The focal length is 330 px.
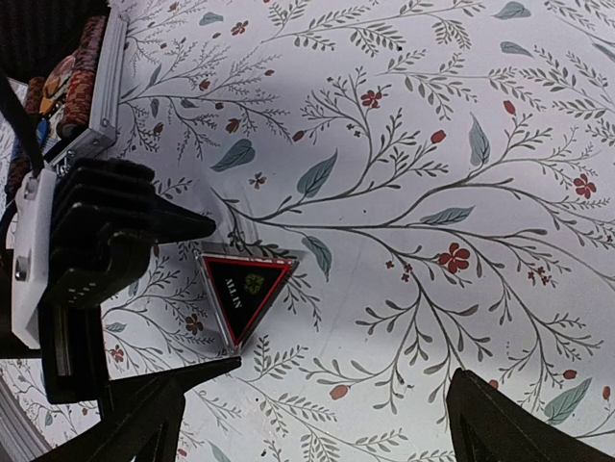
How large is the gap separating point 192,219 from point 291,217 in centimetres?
5.9

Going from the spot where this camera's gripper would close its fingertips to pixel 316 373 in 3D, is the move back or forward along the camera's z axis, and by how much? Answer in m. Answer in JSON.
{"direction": "forward", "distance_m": 0.076}

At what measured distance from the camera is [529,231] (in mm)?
146

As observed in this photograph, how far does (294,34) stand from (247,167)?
0.11 meters

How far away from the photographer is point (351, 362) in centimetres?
16.5

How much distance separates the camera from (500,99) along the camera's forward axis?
0.533ft

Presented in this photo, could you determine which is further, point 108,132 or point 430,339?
point 108,132

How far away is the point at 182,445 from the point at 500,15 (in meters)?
0.38

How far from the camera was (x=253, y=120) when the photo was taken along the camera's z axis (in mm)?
214

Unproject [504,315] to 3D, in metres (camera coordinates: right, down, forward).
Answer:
(0.100, 0.044, 0.144)

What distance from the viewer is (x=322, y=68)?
20.4 cm

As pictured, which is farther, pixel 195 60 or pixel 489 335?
pixel 195 60

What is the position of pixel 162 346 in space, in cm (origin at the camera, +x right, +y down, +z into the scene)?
(-10.3, 8.3, 20.6)

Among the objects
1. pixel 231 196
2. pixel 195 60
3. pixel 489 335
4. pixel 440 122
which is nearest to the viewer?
pixel 489 335

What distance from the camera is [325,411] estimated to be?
16.4 centimetres

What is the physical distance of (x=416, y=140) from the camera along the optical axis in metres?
0.17

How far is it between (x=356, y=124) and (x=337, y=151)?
21 millimetres

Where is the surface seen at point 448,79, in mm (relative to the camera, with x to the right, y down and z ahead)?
(85, -92, 175)

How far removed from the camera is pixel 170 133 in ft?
0.79

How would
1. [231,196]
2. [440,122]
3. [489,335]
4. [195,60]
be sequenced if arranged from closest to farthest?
[489,335], [440,122], [231,196], [195,60]

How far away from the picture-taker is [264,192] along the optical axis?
7.89 inches

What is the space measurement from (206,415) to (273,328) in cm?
8.1

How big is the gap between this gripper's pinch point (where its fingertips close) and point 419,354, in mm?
83

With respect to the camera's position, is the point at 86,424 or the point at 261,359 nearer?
the point at 261,359

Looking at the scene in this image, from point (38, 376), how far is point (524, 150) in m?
0.49

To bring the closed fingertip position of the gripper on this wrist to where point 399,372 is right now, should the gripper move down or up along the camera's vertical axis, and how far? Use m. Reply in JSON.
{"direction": "down", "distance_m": 0.023}

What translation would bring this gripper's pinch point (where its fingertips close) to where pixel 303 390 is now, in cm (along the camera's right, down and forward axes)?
(-0.5, 3.8, 7.7)
